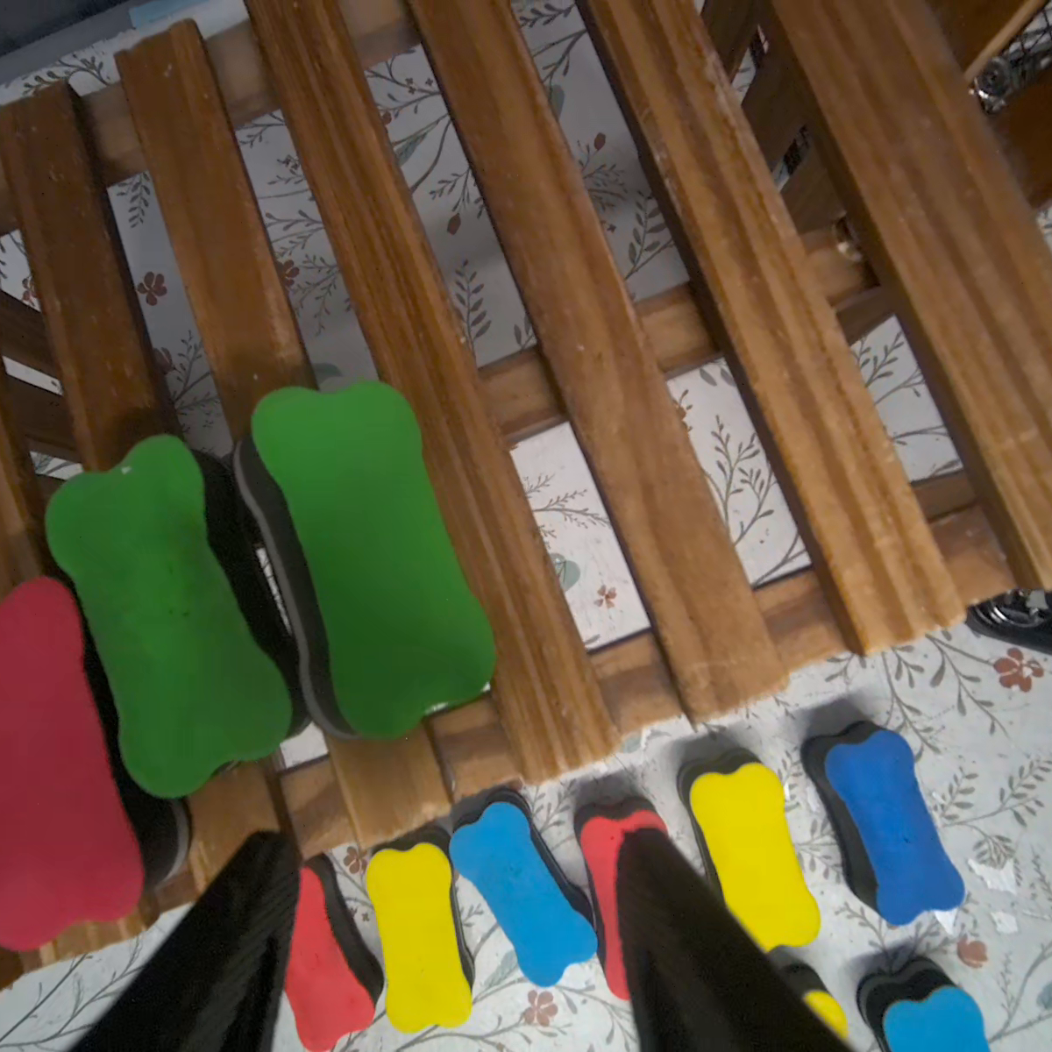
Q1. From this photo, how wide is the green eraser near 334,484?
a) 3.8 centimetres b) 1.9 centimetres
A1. a) 3.8 centimetres

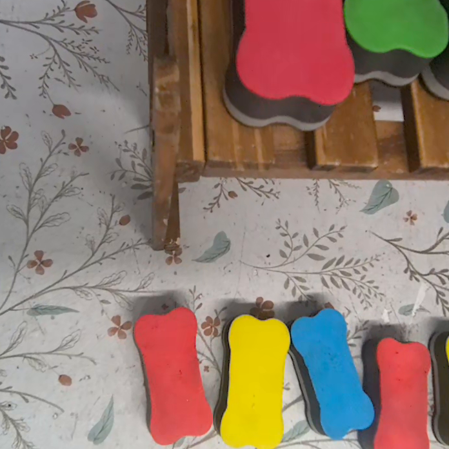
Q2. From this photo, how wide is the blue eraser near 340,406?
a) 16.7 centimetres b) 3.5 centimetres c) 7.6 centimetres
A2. b) 3.5 centimetres

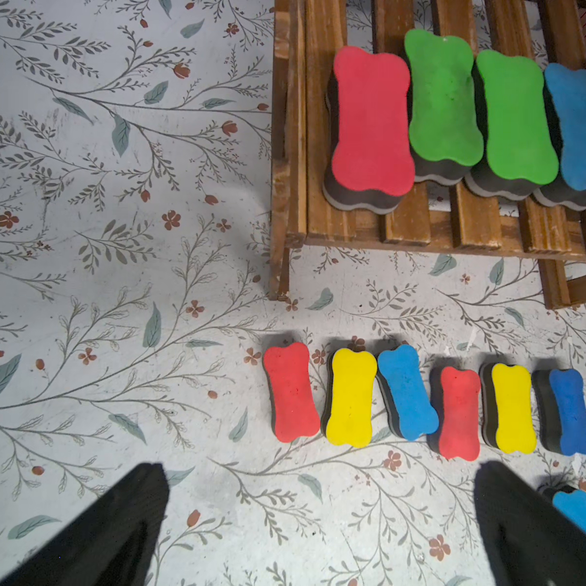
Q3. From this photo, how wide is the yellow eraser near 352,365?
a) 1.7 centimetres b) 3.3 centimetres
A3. b) 3.3 centimetres

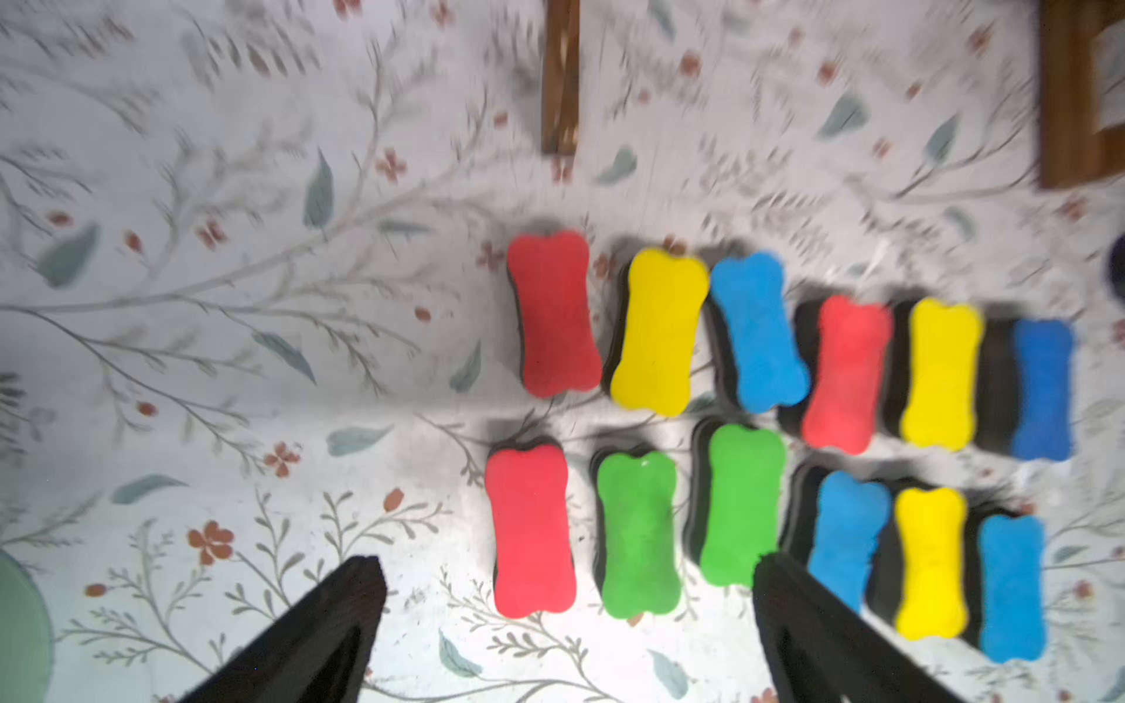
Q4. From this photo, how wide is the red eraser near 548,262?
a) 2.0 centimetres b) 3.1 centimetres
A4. b) 3.1 centimetres

